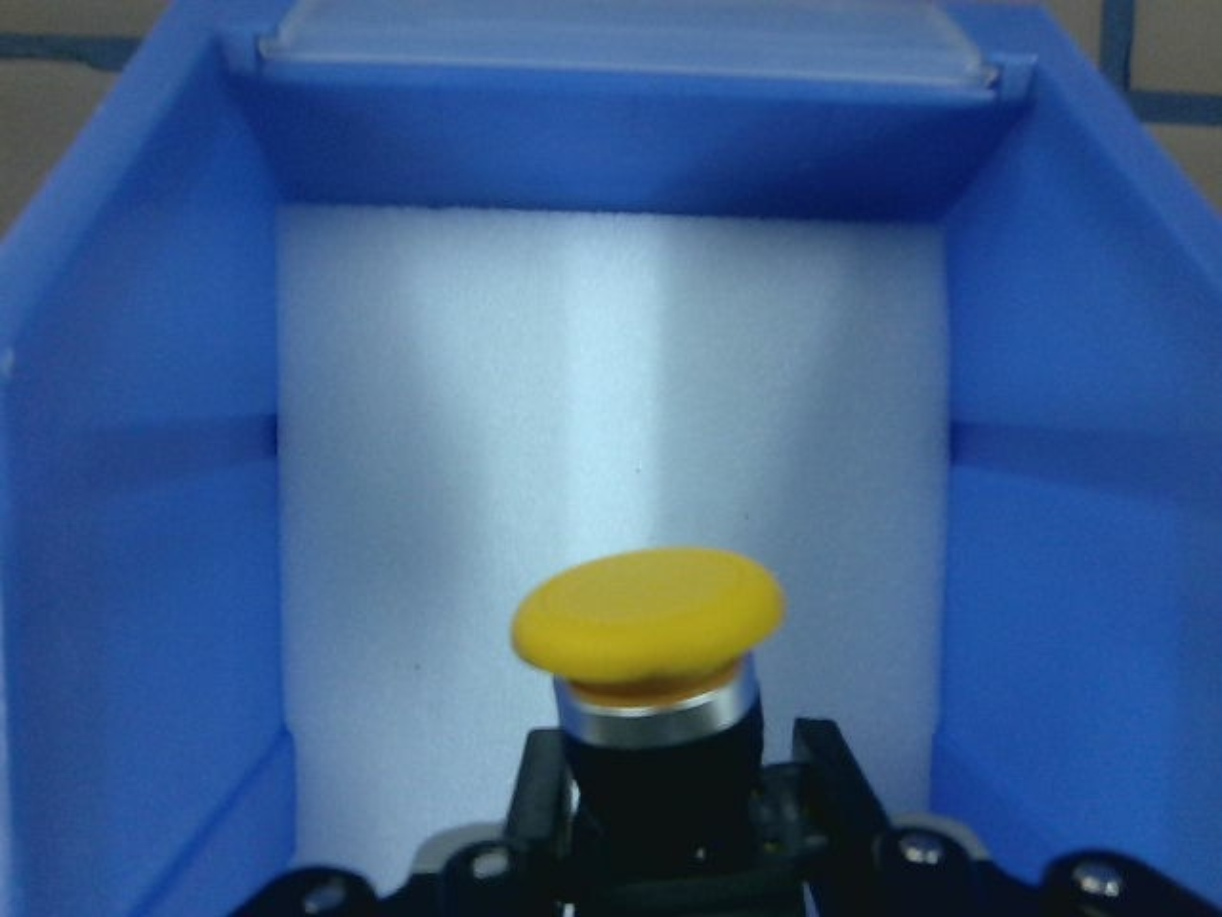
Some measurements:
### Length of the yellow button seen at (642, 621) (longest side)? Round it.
4 centimetres or so.

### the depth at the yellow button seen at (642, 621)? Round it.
Looks like 13 centimetres.

